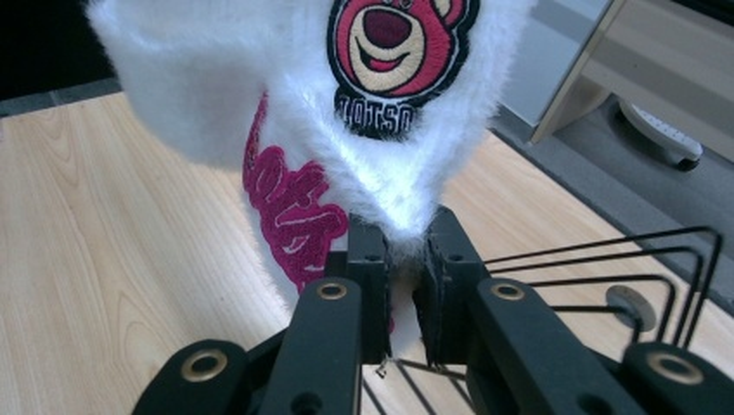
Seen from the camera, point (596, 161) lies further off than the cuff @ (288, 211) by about 138.1 cm.
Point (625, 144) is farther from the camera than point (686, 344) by 124.4 cm.
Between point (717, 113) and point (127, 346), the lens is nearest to point (127, 346).
